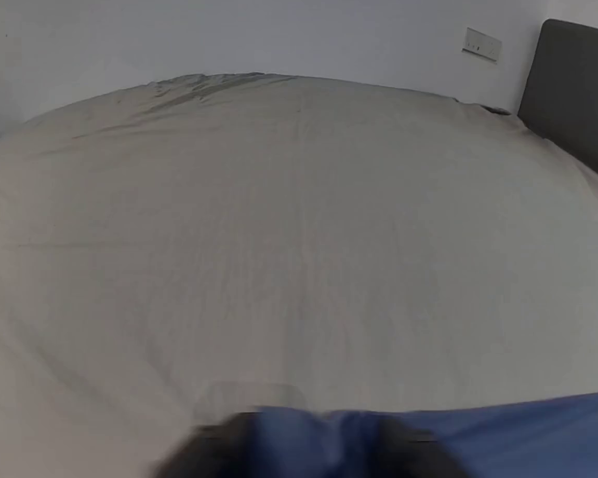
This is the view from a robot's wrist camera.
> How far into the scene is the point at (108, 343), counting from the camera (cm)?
12.8
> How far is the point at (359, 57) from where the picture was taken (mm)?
882
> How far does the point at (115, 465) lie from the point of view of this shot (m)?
0.081
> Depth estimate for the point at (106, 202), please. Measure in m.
0.240
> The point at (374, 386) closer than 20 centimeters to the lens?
yes
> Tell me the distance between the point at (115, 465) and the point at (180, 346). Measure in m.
0.065
